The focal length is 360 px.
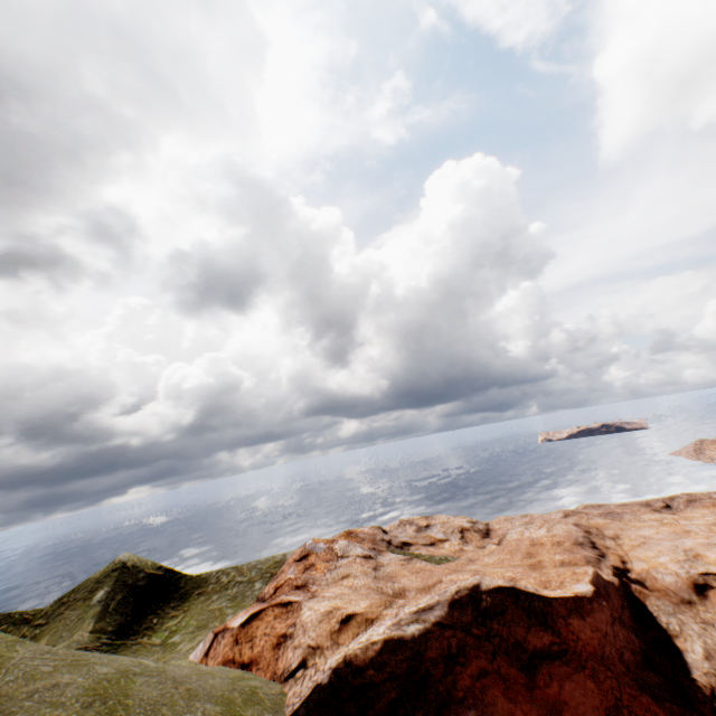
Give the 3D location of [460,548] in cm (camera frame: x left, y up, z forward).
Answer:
(-1015, -1891, 3550)

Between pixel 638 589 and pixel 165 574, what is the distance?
35.5m

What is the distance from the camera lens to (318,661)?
14.2 metres

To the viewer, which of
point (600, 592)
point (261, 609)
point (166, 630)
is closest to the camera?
point (261, 609)

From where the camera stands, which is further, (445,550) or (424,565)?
(445,550)

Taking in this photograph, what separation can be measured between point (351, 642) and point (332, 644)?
0.86 meters

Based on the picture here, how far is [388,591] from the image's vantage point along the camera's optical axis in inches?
829

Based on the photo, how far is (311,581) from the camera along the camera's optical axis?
21.2 meters

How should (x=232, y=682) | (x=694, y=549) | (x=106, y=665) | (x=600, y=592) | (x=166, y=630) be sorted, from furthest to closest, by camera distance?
(x=694, y=549), (x=166, y=630), (x=600, y=592), (x=232, y=682), (x=106, y=665)

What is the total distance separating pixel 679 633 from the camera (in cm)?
2206

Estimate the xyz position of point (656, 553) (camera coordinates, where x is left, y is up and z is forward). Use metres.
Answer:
(-26.01, -17.03, 31.23)

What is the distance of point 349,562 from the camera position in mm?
24281

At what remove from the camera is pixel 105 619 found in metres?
23.9

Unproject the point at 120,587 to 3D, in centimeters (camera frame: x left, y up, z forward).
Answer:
(1726, -1669, 2598)

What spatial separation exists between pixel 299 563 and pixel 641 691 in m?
20.3

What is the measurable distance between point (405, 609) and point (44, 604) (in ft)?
331

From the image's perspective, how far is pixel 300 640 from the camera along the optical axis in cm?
1548

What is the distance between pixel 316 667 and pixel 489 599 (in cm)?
805

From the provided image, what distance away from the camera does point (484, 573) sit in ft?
73.7

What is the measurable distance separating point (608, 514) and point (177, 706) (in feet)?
157

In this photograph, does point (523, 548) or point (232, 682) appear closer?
point (232, 682)

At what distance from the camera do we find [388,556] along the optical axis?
2873 centimetres

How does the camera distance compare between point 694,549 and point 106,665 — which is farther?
point 694,549
